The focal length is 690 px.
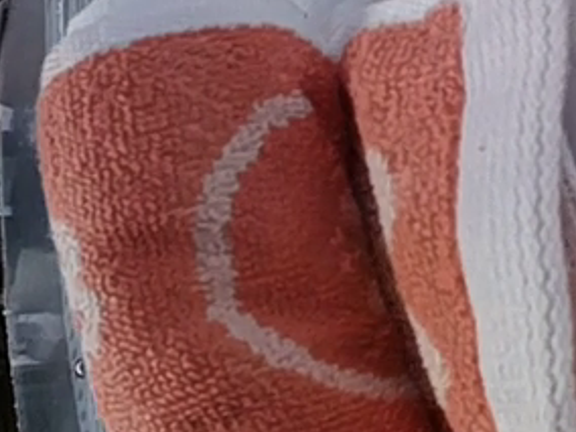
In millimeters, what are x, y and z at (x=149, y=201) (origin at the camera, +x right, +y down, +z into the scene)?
(-18, -2, 89)

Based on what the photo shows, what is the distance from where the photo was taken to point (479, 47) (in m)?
0.07

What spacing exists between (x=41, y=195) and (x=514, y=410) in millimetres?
445

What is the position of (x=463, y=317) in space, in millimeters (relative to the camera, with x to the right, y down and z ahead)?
(20, 11, 75)

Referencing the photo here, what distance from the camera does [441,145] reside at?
0.08 meters

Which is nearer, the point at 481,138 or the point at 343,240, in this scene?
the point at 481,138

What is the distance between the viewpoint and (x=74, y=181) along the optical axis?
91 mm

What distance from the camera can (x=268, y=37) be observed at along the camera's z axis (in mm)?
99

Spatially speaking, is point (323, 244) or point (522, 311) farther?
point (323, 244)

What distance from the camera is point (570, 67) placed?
0.08 m

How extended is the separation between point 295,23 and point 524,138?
4.8 centimetres

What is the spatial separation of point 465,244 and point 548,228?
11 mm

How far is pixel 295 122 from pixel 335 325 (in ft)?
0.09

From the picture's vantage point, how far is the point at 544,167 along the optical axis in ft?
0.21

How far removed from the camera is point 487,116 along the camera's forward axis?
7.1 centimetres

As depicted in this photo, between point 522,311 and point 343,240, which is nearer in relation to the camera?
point 522,311

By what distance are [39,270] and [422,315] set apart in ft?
1.43

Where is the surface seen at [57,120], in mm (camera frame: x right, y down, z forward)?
(-33, -14, 94)

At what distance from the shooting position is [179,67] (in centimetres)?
9.3

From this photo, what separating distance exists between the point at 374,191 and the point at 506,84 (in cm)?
2.7

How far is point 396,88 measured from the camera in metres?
0.09
